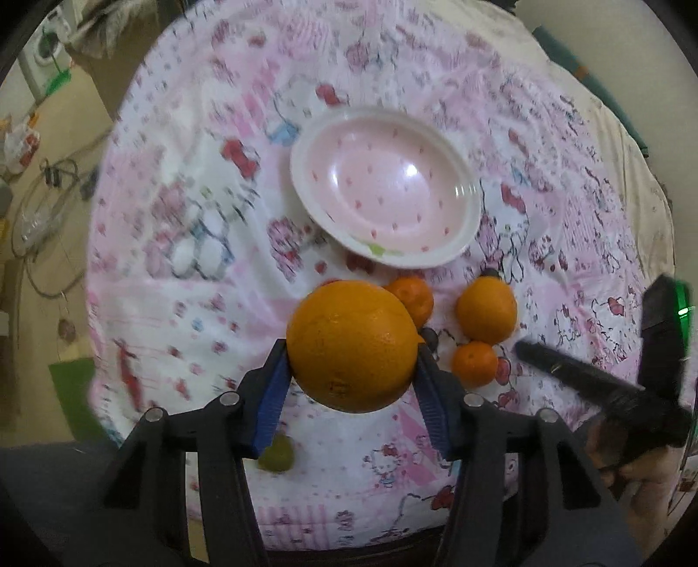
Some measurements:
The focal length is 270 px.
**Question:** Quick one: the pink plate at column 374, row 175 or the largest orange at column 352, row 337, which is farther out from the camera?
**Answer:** The pink plate

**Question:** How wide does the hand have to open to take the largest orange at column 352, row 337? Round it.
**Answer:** 2 in

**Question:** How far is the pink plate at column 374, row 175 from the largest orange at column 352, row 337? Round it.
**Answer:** 9 in

